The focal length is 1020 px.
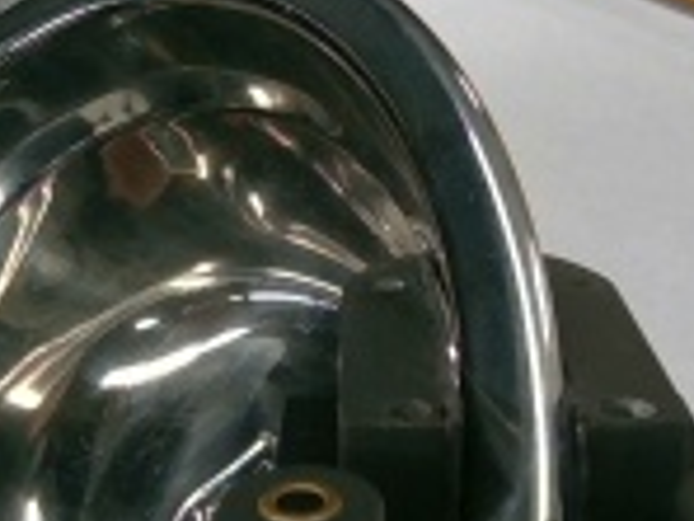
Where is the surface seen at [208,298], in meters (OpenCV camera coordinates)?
(-0.020, 0.006, 0.153)

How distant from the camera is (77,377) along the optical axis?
163 millimetres

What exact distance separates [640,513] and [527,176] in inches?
3.59

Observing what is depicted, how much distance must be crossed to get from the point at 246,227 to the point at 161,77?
2.5 cm

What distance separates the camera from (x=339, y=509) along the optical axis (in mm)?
69

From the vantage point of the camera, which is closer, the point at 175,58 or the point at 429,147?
the point at 429,147

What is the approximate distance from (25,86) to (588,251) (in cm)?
8.9

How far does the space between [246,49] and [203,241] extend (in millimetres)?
36

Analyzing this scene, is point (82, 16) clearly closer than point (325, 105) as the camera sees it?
No

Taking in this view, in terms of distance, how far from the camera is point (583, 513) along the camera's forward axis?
0.074 meters

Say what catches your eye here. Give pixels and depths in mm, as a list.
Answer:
- bowl [77, 401]: 162 mm

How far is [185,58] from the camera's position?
0.141 m

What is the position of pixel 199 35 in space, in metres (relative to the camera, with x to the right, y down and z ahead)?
(-0.019, -0.029, 0.135)

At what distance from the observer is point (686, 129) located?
0.147 meters

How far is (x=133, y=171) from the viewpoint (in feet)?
0.523

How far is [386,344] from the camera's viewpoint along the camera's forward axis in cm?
8.7

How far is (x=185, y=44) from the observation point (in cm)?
13.8

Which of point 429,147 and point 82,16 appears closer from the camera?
point 429,147
